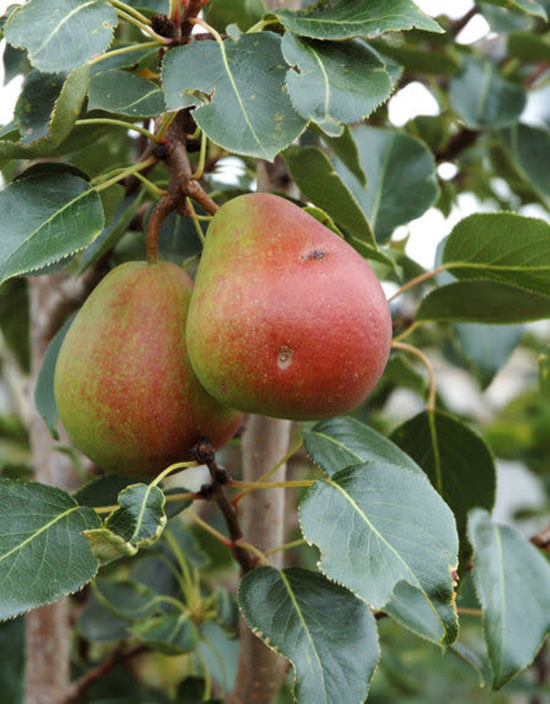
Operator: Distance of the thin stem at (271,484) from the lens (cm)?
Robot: It's 53.8 centimeters away.
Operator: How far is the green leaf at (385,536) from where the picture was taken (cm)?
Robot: Somewhere near 49.5 centimeters.
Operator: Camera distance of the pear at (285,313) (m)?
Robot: The depth is 0.471 meters.
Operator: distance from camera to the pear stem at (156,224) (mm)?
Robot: Looks like 535 millimeters.
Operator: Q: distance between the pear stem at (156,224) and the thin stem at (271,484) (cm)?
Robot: 10.9 centimeters or so.
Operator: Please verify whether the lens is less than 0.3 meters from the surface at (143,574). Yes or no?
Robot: No.
